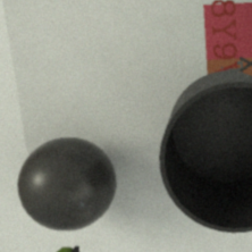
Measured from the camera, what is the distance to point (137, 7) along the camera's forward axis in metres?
0.31

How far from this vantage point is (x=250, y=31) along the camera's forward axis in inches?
11.61

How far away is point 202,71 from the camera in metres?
0.31

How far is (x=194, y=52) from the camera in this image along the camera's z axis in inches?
12.01

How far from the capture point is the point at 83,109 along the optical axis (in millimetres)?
328

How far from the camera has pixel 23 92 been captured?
1.093 feet

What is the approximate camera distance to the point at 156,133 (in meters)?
0.32

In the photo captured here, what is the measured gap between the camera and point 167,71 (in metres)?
0.31
